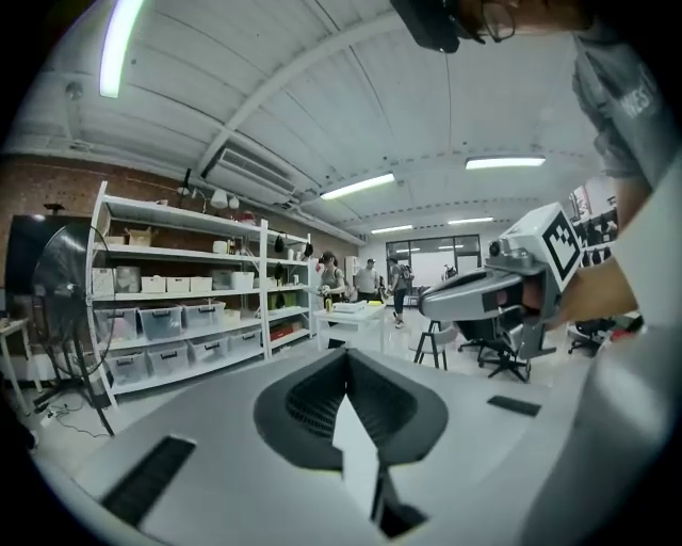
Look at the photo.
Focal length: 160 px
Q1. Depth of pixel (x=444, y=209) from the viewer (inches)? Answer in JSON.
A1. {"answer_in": 139.6}

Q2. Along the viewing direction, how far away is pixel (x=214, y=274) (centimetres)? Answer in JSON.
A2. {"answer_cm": 158.2}

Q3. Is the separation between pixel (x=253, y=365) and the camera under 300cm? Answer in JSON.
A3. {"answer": true}

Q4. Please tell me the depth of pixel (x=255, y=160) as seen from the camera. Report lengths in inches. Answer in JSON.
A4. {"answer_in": 69.3}

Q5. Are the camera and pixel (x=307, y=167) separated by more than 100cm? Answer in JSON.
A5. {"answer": true}

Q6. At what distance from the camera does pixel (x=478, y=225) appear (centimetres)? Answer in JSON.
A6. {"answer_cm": 448.5}

